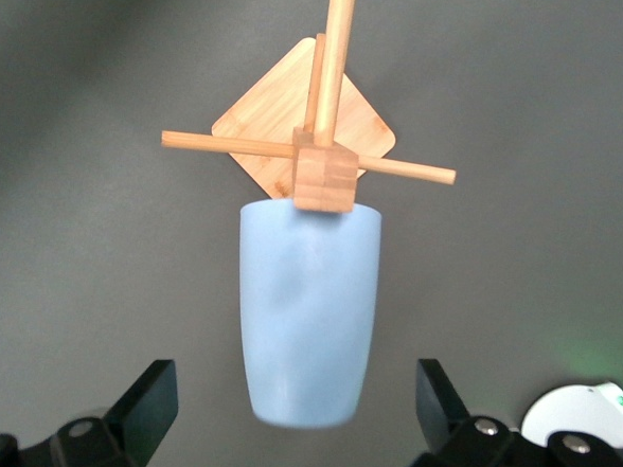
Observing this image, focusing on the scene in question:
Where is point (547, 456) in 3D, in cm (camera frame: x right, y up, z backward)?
(5.7, -5.4, -9.8)

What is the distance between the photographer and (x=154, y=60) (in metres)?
0.469

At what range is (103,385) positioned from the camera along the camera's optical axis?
57.7 centimetres

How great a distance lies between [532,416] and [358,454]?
10.34 inches

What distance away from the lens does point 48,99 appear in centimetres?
47.4

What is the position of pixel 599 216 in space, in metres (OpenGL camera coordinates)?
(0.390, 0.023, -0.547)

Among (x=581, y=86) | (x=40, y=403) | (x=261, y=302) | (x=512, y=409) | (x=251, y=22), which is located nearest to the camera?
(x=261, y=302)

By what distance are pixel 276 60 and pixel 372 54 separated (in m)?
0.114

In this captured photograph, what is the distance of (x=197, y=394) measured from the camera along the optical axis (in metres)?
0.588

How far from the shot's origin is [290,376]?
18.9 cm

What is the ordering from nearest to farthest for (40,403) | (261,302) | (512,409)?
(261,302) → (40,403) → (512,409)

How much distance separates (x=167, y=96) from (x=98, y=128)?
9.3cm

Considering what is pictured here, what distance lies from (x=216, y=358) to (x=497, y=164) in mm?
458

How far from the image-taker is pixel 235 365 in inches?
22.82

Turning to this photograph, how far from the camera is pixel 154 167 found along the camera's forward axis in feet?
1.644

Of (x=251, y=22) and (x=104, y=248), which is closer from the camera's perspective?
(x=251, y=22)

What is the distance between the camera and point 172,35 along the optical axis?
46.3 centimetres

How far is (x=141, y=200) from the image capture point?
51.1 centimetres

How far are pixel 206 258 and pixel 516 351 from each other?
46.3 cm

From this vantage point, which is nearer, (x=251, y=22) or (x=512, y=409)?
(x=251, y=22)

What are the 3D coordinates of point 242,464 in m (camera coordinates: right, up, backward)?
(-0.105, -0.351, -0.624)

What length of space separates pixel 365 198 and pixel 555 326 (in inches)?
13.51
